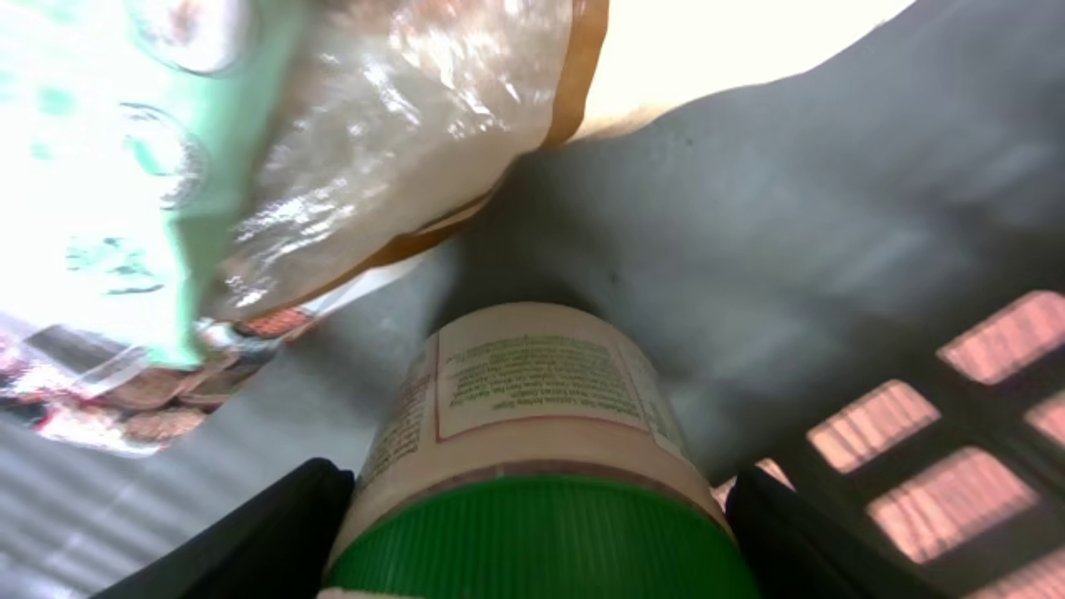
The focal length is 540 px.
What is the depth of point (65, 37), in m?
0.057
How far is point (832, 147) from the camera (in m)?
0.122
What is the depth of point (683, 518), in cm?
7.3
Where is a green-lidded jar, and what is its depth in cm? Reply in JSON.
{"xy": [549, 534], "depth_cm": 6.5}
